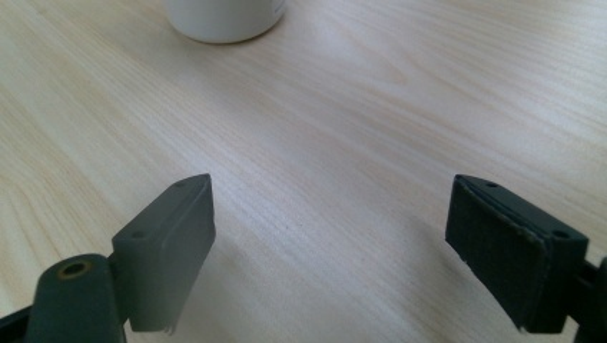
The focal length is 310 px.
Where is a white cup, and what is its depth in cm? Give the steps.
Pixel: (211, 20)
Edges: (169, 21), (277, 21)
Span in pixels = 277 - 169 = 108 px
True span ≈ 5.8 cm
Distance from the camera = focal length · true span / span in pixels = 310 · 5.8 / 108 = 16.6 cm
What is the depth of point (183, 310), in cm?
10.2
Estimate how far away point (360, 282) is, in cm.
10.5
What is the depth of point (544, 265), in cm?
6.2
